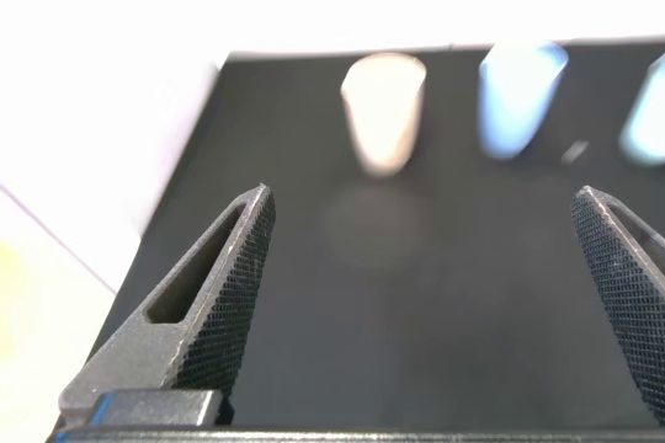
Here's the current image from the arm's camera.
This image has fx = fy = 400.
> Is a leftward sweep from the image centre the one that risks meeting the light blue cup at x=520, y=99?
no
> Rotate this picture by 180°. Which side is the beige cup at x=383, y=108 on relative to the light blue cup at x=520, y=99, left or right?
right
